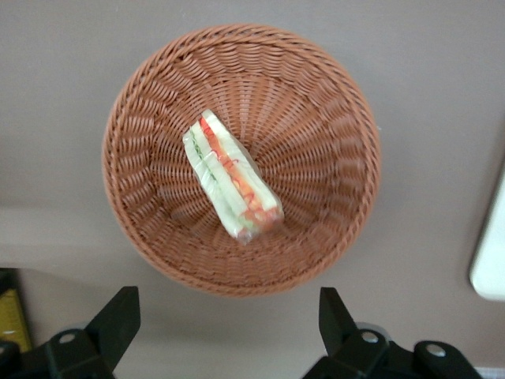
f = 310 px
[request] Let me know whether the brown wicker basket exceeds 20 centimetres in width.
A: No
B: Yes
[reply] B
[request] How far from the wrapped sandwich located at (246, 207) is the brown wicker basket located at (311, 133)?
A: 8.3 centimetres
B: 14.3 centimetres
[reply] B
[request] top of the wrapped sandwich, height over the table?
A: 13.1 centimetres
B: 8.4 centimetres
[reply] A
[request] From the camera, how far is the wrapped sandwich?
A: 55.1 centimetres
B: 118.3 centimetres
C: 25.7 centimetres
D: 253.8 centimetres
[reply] C
